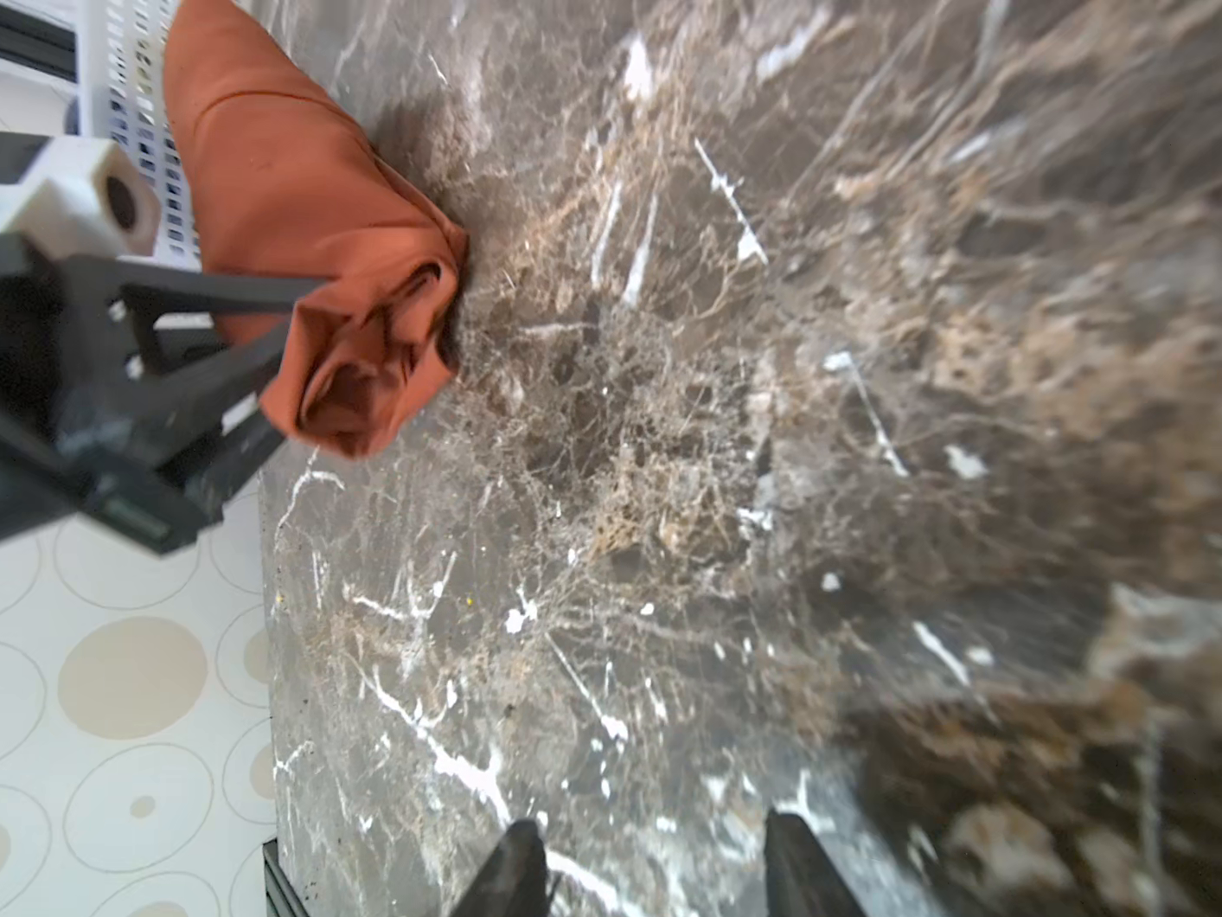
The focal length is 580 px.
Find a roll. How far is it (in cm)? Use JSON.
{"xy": [331, 244], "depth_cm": 20.8}
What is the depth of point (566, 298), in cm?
16.4
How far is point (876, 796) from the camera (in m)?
0.099
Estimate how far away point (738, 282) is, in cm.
11.8
